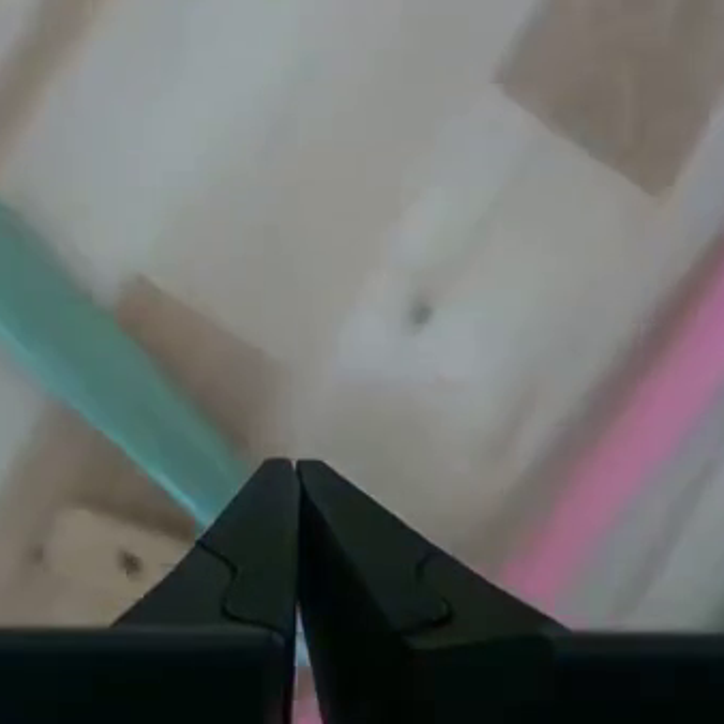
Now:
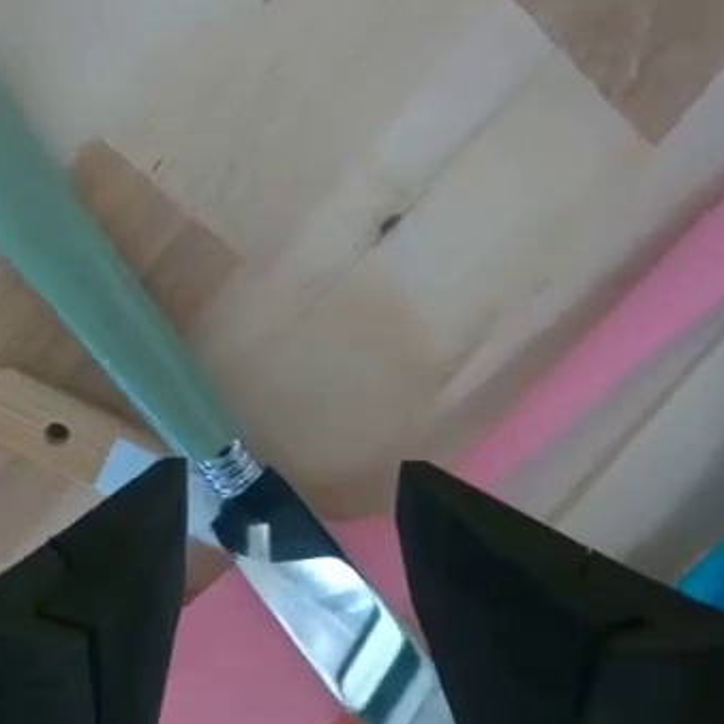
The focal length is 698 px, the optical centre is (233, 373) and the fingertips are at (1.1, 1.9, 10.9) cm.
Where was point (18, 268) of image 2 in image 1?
[74, 406]
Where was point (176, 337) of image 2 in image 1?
[236, 450]
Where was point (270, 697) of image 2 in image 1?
out of view
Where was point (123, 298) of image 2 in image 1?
[178, 420]
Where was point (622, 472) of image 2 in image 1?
[699, 528]
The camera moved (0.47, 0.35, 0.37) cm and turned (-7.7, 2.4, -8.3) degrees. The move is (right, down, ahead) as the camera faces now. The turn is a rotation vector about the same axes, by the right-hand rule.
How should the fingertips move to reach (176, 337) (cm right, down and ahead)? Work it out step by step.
Same point in image 1: (236, 450)
Lens distortion: small
With the camera's turn undone = (236, 450) rotated by (7.7, -2.4, 8.3) degrees = (203, 354)
Disparity in x = 203 − 176 = 27 px
Pixels from centre = 203 − 233 = -30 px
Depth = (focal length × move right − pixels from centre × move ahead) ÷ disparity = (698 × 0.47 − (-30) × 0.37) ÷ 27 = (328.06 − (-11.1)) ÷ 27 = 339.16 ÷ 27 = 12.6 cm
Right of the camera = (x − centre x) × depth ÷ focal length = (176 − 233) × 12.6 ÷ 698 = -1.0 cm
Down from the camera = (y − centre y) × depth ÷ focal length = (337 − 373) × 12.6 ÷ 698 = -0.6 cm
Offset = (right, down, depth) − fingertips = (-1.0, -0.6, 12.6) − (1.1, 1.9, 10.9) = (-2.1, -2.5, 1.7) cm
Would closing now pinch that exact spot? no
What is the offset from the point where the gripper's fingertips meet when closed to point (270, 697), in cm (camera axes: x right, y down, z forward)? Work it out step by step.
Same point in image 1: out of view, so can't triangulate
Depth ≈ 14.2 cm
Right of the camera = (x − centre x) × depth ÷ focal length = (270 − 233) × 14.2 ÷ 698 = 0.8 cm
Down from the camera = (y − centre y) × depth ÷ focal length = (697 − 373) × 14.2 ÷ 698 = 6.6 cm
Offset = (right, down, depth) − fingertips = (0.8, 6.6, 14.2) − (1.1, 1.9, 10.9) = (-0.3, 4.7, 3.3) cm
Would closing now pinch that exact spot? no
